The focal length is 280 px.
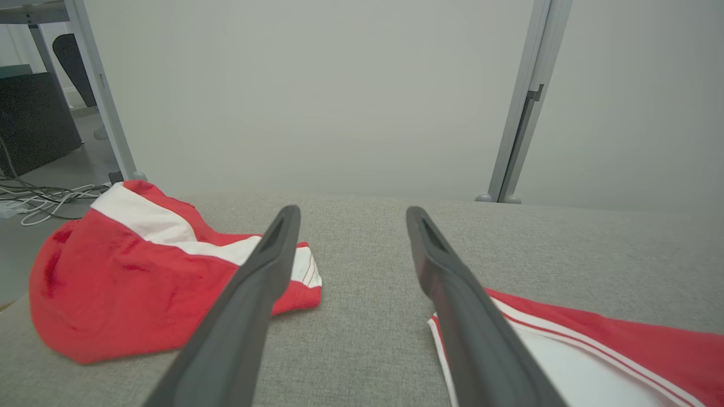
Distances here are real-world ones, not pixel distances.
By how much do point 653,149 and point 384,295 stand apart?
0.747 metres

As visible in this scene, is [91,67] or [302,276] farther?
[91,67]

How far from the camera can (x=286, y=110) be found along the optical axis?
0.642 meters

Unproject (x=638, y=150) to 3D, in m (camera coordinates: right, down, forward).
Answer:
(0.619, -0.102, 0.590)

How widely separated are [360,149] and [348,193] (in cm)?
12.5

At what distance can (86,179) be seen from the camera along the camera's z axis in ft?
3.958

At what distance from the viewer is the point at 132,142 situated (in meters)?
0.735

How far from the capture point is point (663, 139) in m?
0.572

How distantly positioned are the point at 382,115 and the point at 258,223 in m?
0.397

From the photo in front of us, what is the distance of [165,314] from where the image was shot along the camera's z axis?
0.648 feet

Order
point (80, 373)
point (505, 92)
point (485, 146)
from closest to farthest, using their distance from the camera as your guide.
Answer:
point (80, 373) → point (505, 92) → point (485, 146)

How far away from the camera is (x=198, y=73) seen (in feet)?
2.045

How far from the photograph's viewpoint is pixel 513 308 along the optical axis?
21.4 centimetres

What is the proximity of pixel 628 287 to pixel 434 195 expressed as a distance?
0.468 m

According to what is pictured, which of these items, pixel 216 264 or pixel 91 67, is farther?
pixel 91 67

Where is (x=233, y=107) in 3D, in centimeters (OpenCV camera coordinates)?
(-30.7, -21.3, 65.3)

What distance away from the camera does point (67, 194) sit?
106.6 centimetres

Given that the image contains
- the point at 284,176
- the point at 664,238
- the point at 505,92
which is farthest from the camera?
the point at 284,176

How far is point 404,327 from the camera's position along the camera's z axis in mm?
207

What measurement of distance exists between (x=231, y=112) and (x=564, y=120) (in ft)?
2.483

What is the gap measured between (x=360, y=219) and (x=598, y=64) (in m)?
0.584

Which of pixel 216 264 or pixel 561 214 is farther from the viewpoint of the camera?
pixel 561 214

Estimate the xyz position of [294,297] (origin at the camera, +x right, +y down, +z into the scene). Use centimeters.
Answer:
(-5.2, 7.8, 21.3)
